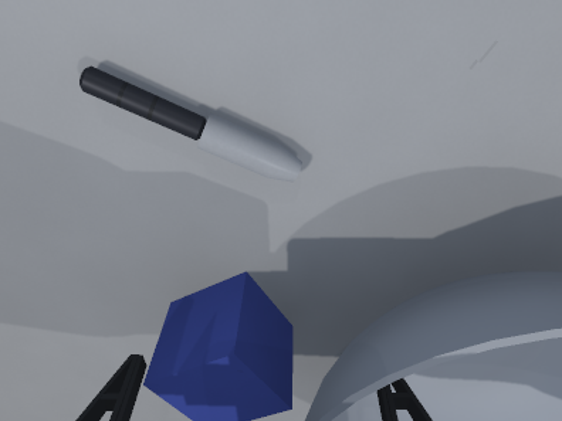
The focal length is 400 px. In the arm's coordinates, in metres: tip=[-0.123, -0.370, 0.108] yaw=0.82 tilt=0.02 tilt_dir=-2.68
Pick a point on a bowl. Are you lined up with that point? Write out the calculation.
Bowl: at (500, 397)
Where the gripper would land: (264, 302)
Gap right in the image ≈ 0.101 m
Gap up in the image ≈ -0.053 m
Image right, in the arm's axes = (cos(yaw), sin(yaw)) = (cos(0.82), sin(0.82)) = (0.682, 0.731)
Image up, in the arm's axes = (-sin(yaw), cos(yaw)) = (-0.731, 0.682)
Move = gap right × image right + gap up × image up = 0.101 × (0.682, 0.731) + (-0.053) × (-0.731, 0.682) = (0.108, 0.038) m
Target = tip + move = (-0.123, -0.370) + (0.108, 0.038) = (-0.015, -0.332) m
Length of the move = √(0.108² + 0.038²) = 0.114 m
Lined up (within 0.02 m)? 0.114 ≥ 0.02, so no
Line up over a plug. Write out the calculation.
Plug: at (196, 126)
Where the gripper would land: (264, 302)
Gap right in the image ≈ -0.012 m
Gap up in the image ≈ 0.072 m
Image right, in the arm's axes = (cos(yaw), sin(yaw)) = (cos(0.82), sin(0.82)) = (0.682, 0.731)
Image up, in the arm's axes = (-sin(yaw), cos(yaw)) = (-0.731, 0.682)
Move = gap right × image right + gap up × image up = -0.012 × (0.682, 0.731) + 0.072 × (-0.731, 0.682) = (-0.061, 0.040) m
Target = tip + move = (-0.123, -0.370) + (-0.061, 0.040) = (-0.184, -0.330) m
Length of the move = √((-0.061)² + 0.040²) = 0.073 m
Lined up before moving (within 0.02 m)? 0.073 ≥ 0.02, so no
